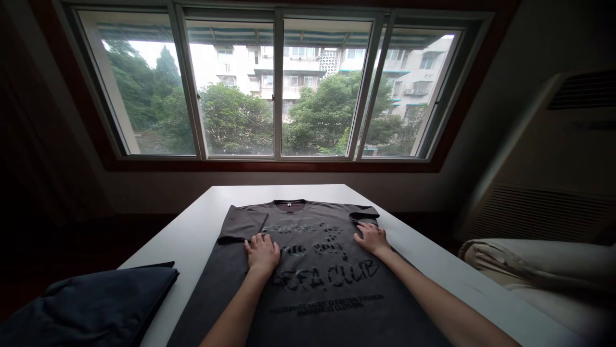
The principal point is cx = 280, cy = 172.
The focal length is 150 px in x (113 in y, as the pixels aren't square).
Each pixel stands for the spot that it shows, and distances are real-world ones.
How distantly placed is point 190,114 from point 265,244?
4.639ft

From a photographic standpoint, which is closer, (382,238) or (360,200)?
(382,238)

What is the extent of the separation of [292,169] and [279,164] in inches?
6.75

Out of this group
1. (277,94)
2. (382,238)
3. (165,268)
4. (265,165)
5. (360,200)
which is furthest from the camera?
(265,165)

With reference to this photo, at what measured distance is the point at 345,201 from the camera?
29.57 inches

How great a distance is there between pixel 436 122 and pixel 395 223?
1623 millimetres

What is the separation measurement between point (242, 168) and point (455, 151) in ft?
7.02

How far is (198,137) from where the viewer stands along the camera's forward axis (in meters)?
1.37

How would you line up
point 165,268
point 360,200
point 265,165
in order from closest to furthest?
point 165,268 → point 360,200 → point 265,165

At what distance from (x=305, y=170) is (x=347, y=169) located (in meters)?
0.46

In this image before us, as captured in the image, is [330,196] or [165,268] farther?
[330,196]

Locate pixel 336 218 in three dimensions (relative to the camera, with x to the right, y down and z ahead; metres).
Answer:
(0.225, 0.247, 0.608)

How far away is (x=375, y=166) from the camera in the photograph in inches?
65.44

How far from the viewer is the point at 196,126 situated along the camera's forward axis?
1.31 m

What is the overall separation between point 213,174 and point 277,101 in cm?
103.9

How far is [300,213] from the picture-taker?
25.63 inches

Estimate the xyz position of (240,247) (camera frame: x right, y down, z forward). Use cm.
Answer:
(-12.3, 29.7, 45.2)

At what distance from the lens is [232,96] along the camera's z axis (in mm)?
6170

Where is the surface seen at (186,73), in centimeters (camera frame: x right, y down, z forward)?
(-70.5, -97.9, 111.2)

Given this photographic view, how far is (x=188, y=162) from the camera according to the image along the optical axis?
1.44 metres

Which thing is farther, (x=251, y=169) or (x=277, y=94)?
(x=251, y=169)

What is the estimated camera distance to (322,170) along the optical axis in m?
1.66

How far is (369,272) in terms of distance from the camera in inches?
14.78
